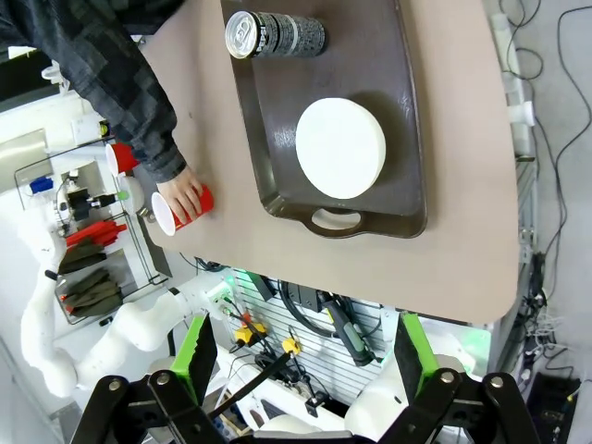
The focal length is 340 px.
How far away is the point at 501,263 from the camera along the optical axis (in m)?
0.316

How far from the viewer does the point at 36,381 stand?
345.4cm

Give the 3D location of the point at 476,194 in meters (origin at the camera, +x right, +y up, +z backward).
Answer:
(0.182, 0.035, -0.313)

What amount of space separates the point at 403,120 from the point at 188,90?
48.2cm

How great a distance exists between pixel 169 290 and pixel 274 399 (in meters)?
0.549

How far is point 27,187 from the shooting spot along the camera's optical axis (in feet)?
10.748

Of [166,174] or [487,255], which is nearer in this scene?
[487,255]

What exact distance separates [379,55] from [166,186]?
0.480 meters

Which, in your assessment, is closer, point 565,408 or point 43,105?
point 565,408

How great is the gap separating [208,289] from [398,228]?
867 millimetres

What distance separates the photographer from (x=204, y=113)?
618mm

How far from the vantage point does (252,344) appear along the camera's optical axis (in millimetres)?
1086

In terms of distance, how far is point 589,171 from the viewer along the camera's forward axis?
2.690 feet

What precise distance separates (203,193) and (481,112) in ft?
1.870

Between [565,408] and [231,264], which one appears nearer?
[231,264]

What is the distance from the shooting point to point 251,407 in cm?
140.4

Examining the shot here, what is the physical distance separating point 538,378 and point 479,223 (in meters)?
1.373

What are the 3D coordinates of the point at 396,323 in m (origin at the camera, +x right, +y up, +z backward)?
(0.200, -0.197, -0.664)

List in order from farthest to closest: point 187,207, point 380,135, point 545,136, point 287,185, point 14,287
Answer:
point 14,287
point 545,136
point 187,207
point 287,185
point 380,135

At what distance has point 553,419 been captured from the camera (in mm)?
980

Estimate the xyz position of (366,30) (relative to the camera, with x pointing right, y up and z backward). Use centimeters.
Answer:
(7.4, 22.0, -32.4)

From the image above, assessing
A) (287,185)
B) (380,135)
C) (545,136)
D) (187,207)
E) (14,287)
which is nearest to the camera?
(380,135)

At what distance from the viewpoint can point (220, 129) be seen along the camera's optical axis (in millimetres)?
599
